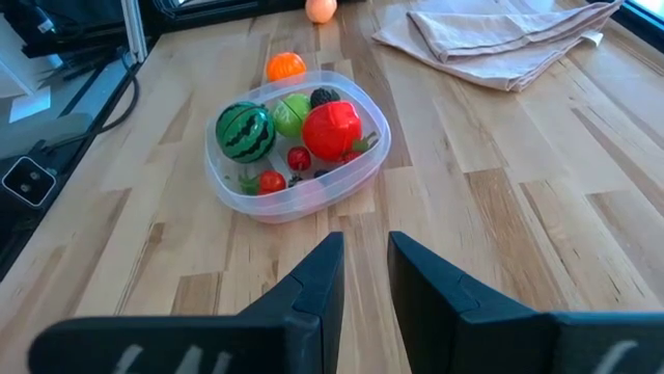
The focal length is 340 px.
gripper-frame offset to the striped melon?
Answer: Go 3.8 inches left, 0.1 inches up and 8.3 inches forward.
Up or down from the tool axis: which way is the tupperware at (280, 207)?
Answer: In the gripper frame, pointing straight at the tupperware at (280, 207) requires the gripper to move down.
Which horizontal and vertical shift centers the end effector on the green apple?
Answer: Just 2.2 inches left and 0.5 inches up.
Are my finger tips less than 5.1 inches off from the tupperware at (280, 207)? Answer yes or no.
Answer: no
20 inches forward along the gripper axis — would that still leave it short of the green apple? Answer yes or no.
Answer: no
